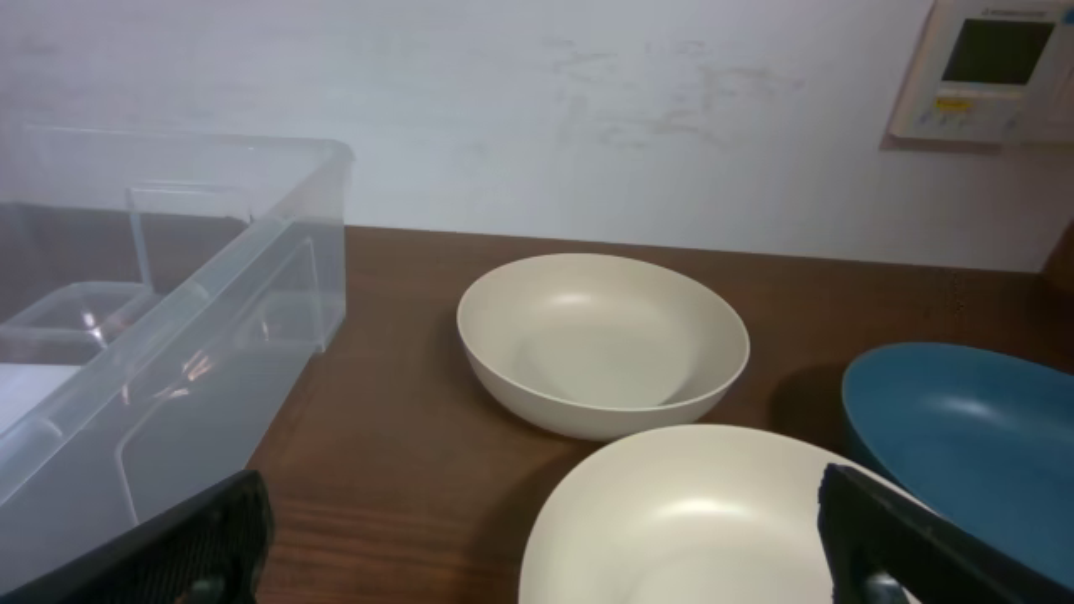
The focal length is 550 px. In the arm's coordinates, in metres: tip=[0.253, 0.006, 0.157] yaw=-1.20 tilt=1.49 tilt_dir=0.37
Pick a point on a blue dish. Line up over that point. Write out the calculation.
Blue dish: at (960, 411)
Where the gripper would land: below the image
Error right in the image ≈ 0.306 m
Error up in the image ≈ 0.229 m
Image right, in the arm's axes = (cos(yaw), sin(yaw)) = (cos(-1.20), sin(-1.20)) = (0.362, -0.932)
Image up, in the arm's axes = (-sin(yaw), cos(yaw)) = (0.932, 0.362)
Move = error right · image right + error up · image up = 0.306 · (0.362, -0.932) + 0.229 · (0.932, 0.362) = (0.324, -0.202) m
New position = tip + move = (0.253, 0.006) + (0.324, -0.202) = (0.577, -0.196) m
Length of the move = √(0.324² + (-0.202)²) = 0.382 m
Lined up before the move (within 0.02 m)? 0.382 ≥ 0.02, so no
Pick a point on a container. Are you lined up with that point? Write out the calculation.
Container: at (173, 307)
Where the gripper would land: below the image
Error right in the image ≈ -0.147 m
Error up in the image ≈ 0.126 m
Image right, in the arm's axes = (cos(yaw), sin(yaw)) = (cos(-1.20), sin(-1.20)) = (0.362, -0.932)
Image up, in the arm's axes = (-sin(yaw), cos(yaw)) = (0.932, 0.362)
Move = error right · image right + error up · image up = -0.147 · (0.362, -0.932) + 0.126 · (0.932, 0.362) = (0.064, 0.183) m
New position = tip + move = (0.253, 0.006) + (0.064, 0.183) = (0.317, 0.189) m
Length of the move = √(0.064² + 0.183²) = 0.194 m
Lined up (within 0.02 m)? 0.194 ≥ 0.02, so no
